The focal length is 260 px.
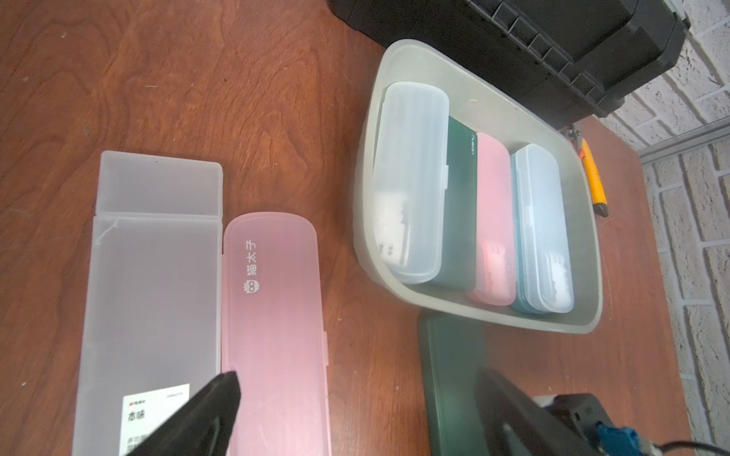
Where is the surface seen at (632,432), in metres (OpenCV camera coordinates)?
(0.228, 0.154, 0.212)

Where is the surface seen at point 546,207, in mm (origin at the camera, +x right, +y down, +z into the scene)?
(258, -36, 353)

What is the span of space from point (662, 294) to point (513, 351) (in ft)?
1.746

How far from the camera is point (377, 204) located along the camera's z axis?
25.5 centimetres

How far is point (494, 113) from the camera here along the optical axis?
34.2 centimetres

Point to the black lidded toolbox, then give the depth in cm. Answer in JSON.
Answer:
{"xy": [553, 47], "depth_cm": 29.0}

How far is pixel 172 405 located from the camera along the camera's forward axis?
0.158 meters

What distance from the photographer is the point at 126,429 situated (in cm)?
14.7

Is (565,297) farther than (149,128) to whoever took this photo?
Yes

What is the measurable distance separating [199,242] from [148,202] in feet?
0.131

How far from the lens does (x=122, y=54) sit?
0.205 metres

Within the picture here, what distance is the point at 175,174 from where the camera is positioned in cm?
18.3

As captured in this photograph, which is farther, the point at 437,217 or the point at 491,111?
the point at 491,111

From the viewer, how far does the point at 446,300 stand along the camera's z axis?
0.714ft

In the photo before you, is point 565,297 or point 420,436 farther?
point 565,297

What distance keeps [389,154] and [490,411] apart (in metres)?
0.231

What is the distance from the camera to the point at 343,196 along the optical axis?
264 millimetres

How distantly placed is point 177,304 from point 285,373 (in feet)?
0.292
